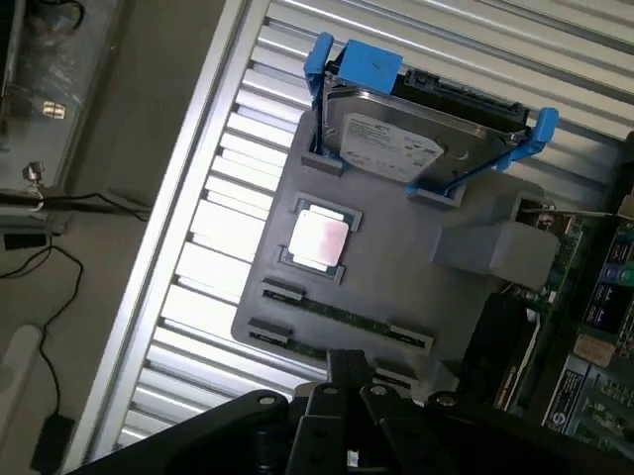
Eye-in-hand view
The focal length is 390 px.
Q1. What is the depth value of the point at (520, 100)? [mm] No need to be exact.
A1. 336

Q2. Can you see whether the point at (118, 112) or the point at (408, 348) is farther from the camera?
A2. point at (118, 112)

Q3. Depth-wise, which is further back, the point at (42, 424) or the point at (352, 386)?
A3. point at (42, 424)

Q4. Tell me the distance between the point at (453, 347) and the point at (42, 424). [mm] No need to be exact.
A4. 1460

Q5. How far apart, point to point, are the point at (118, 112) and the point at (352, 386)? [mm] No need to be exact.
A5. 1333

Q6. From where this photo was taken, how far away is the point at (620, 284)? [mm] No need to be exact.
A6. 291

Q7. The point at (453, 347) is how far from the camera? [mm] No need to be exact.
A7. 328

